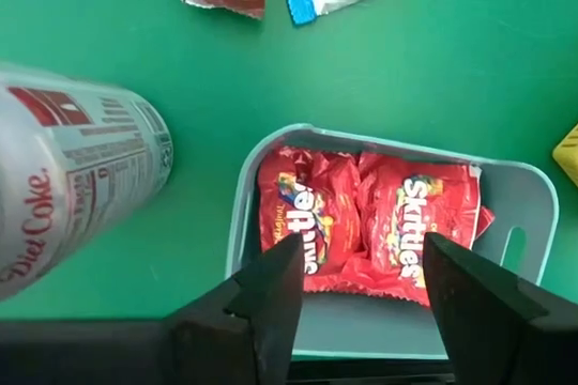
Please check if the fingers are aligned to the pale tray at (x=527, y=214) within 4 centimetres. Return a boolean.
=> false
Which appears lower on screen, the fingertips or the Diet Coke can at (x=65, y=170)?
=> In the image, the fingertips appear lower than the Diet Coke can at (x=65, y=170).
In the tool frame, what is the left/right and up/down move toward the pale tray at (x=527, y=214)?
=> The gripper should go 3.7 inches to the right and 0.8 inches down.
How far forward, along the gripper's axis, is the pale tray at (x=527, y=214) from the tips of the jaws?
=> 2.9 inches along the approach axis.
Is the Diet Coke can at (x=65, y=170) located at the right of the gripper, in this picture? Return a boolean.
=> false
